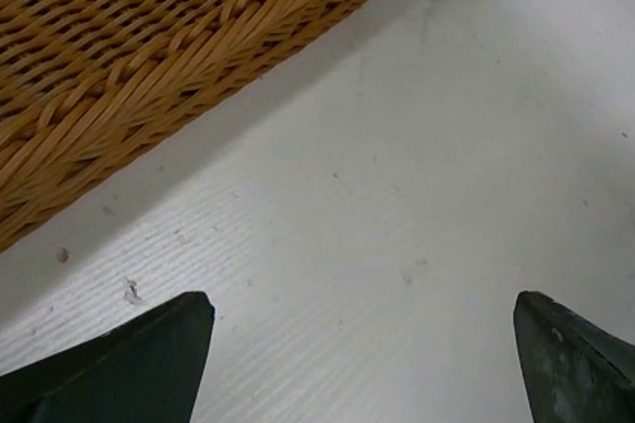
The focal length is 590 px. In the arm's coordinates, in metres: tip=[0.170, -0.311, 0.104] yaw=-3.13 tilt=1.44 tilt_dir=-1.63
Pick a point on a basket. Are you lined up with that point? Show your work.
Basket: pixel (91, 6)
Where the gripper would land, going straight down: (256, 400)
Error right in the image ≈ -0.095 m
Error up in the image ≈ 0.158 m
Image right, in the arm's axes = (cos(yaw), sin(yaw)) = (cos(-3.13), sin(-3.13)) = (-1.000, -0.012)
Image up, in the arm's axes = (-sin(yaw), cos(yaw)) = (0.012, -1.000)
Move = error right × image right + error up × image up = -0.095 × (-1.000, -0.012) + 0.158 × (0.012, -1.000) = (0.097, -0.157) m
New position = tip + move = (0.170, -0.311) + (0.097, -0.157) = (0.267, -0.468) m
Length of the move = √(0.097² + (-0.157)²) = 0.185 m
Lined up (within 0.02 m)? 0.185 ≥ 0.02, so no
